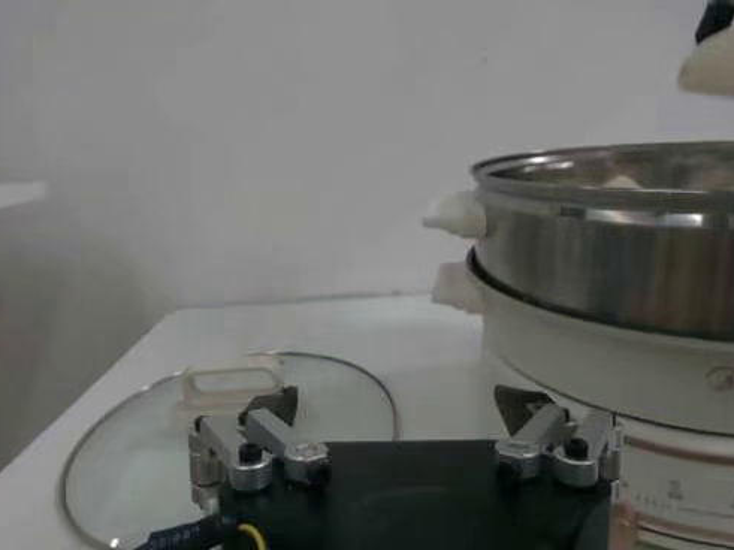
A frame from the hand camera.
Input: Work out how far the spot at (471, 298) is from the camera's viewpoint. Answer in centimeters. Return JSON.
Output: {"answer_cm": 36.2}
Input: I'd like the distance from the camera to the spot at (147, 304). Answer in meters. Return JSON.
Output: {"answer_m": 0.767}
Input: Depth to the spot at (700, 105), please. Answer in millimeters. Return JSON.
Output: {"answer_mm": 656}
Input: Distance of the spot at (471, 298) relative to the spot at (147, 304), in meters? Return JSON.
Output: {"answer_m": 0.584}
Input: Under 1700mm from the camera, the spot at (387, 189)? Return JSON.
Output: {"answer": true}
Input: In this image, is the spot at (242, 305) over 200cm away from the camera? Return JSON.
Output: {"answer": false}
